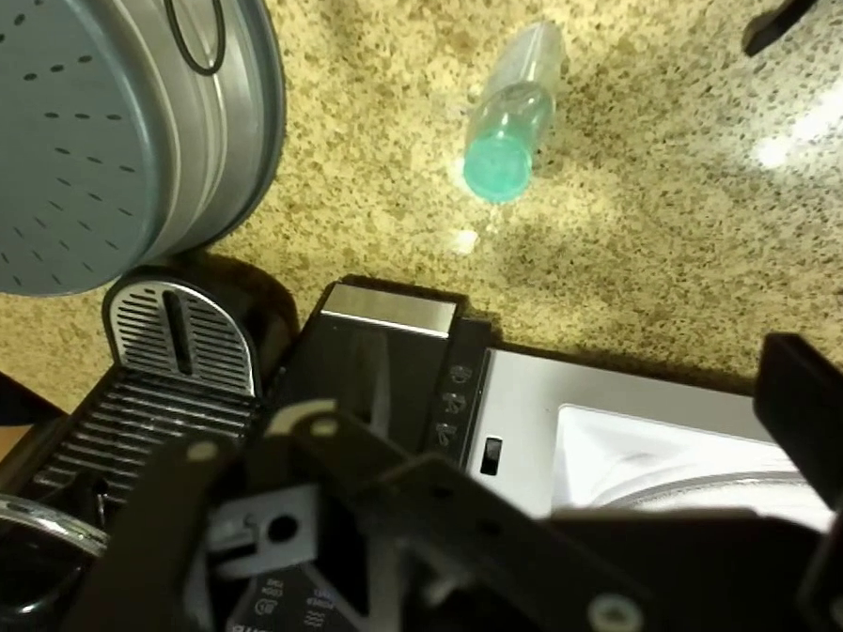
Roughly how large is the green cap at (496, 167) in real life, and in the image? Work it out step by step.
True size ≈ 2.4 cm
Endpoints: (491, 202), (503, 130)
Apparent size = √((503 - 491)² + (202 - 130)²) = 73 px
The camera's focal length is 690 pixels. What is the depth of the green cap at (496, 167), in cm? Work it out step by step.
Depth = focal length × true size / apparent size = 690 × 2.4 / 73 = 22.7 cm
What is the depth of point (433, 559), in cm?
8.4
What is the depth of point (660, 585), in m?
0.083
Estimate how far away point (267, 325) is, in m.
0.408
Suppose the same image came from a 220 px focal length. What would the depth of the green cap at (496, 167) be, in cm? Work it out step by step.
Depth = focal length × true size / apparent size = 220 × 2.4 / 73 = 7.2 cm
